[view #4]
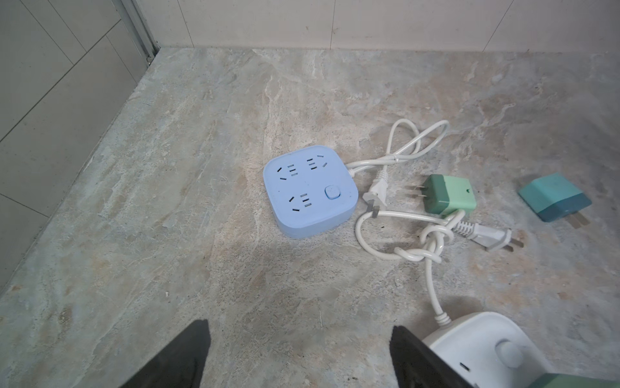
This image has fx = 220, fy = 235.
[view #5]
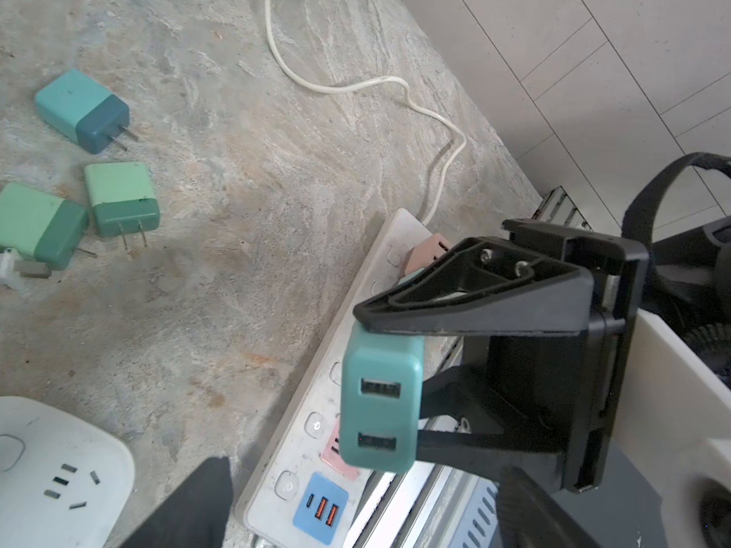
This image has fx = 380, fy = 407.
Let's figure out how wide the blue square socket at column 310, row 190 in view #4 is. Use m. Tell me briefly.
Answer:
Close to 0.097m.
